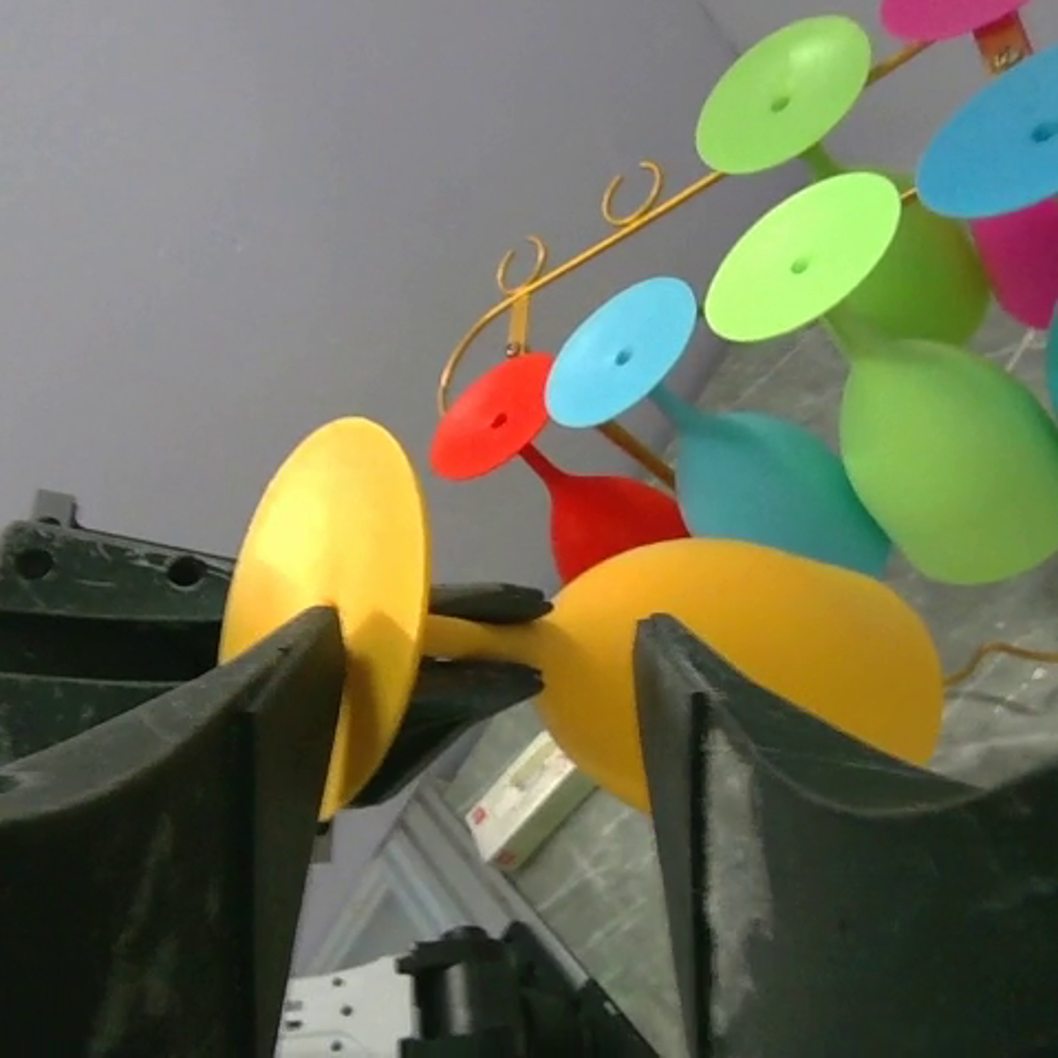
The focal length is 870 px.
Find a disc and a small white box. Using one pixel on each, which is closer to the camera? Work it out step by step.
Disc: at (794, 87), depth ≈ 35.3 cm
Small white box: at (543, 787), depth ≈ 67.9 cm
Compare the depths: 35.3 < 67.9
Closer: disc
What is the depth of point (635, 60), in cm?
74.7
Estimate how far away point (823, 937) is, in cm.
6.0
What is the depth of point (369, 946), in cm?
77.1
